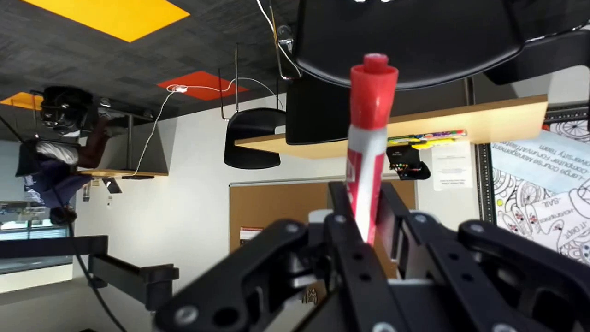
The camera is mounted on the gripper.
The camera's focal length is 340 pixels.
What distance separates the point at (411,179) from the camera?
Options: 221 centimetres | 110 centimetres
221 centimetres
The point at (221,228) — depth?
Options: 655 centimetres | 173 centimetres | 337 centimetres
337 centimetres
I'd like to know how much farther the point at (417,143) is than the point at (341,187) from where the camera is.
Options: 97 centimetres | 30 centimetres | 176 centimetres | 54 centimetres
176 centimetres
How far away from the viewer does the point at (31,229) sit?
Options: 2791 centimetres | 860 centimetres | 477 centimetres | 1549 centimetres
477 centimetres
